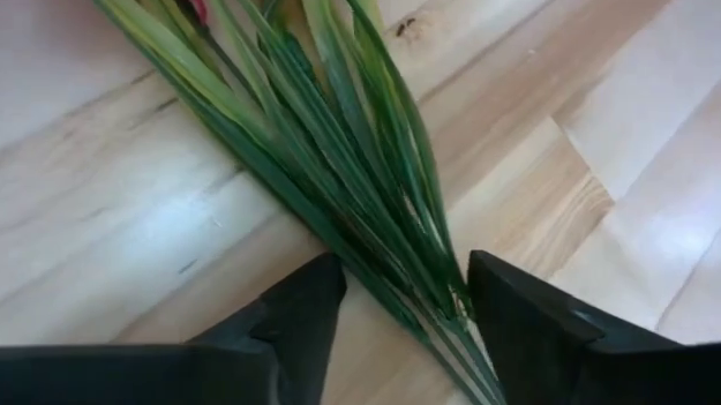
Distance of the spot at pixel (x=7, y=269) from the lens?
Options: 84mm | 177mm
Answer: 84mm
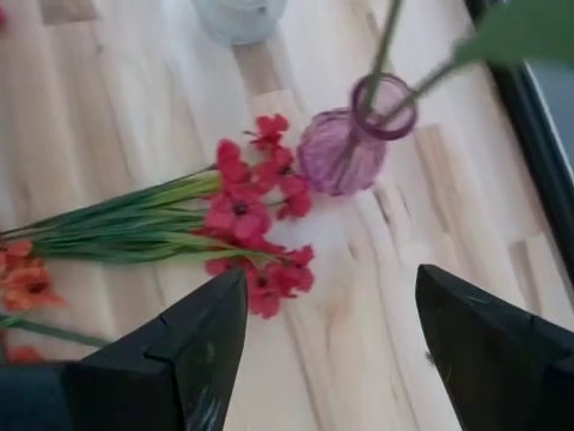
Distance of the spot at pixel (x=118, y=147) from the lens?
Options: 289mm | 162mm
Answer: 289mm
